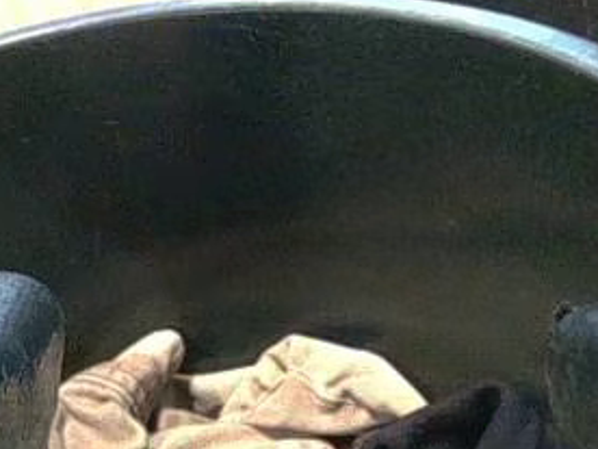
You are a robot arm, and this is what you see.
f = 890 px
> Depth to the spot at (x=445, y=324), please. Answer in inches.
10.7
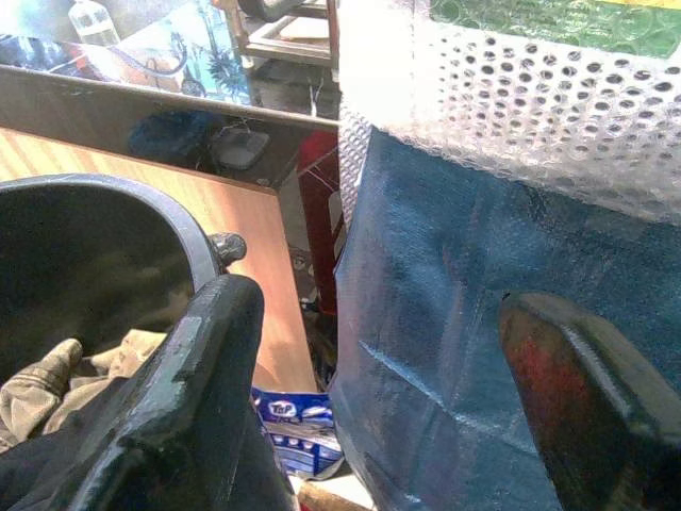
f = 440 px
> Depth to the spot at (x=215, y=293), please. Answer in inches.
3.4
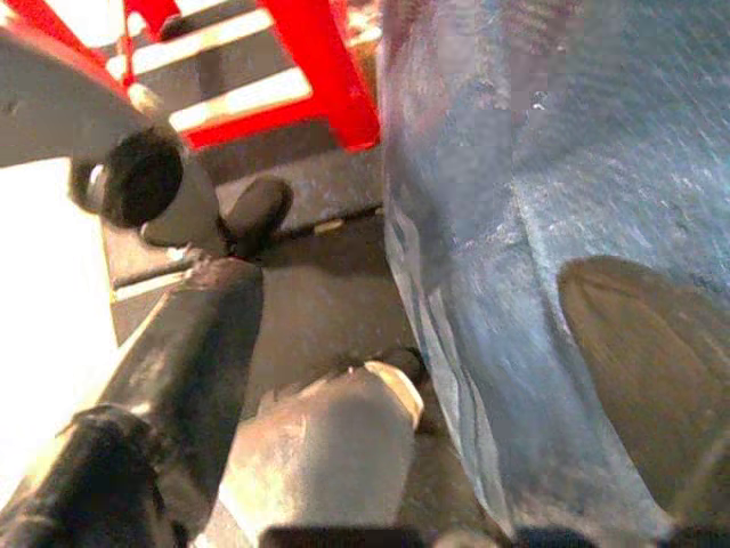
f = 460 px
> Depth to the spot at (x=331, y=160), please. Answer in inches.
26.9
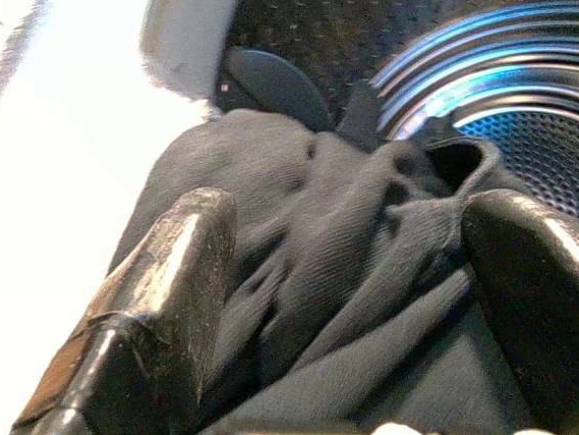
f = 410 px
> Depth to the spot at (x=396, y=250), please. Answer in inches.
3.9
